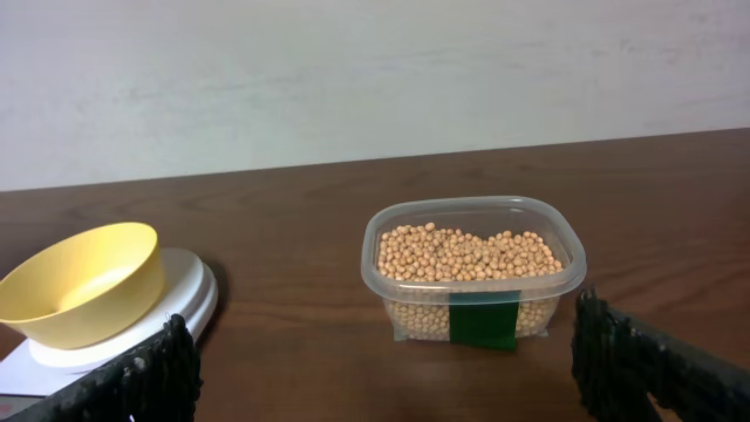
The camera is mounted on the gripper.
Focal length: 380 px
The TCP must translate sideways to align with the green tape strip, by 3.1 in right.
The TCP must translate sideways to align with the pale yellow bowl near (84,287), by 10.2 in left.
The TCP must translate sideways to align with the white scale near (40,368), by 10.2 in left.
The forward offset of the green tape strip from the gripper's fingertips along the approach axis is 5.6 in.
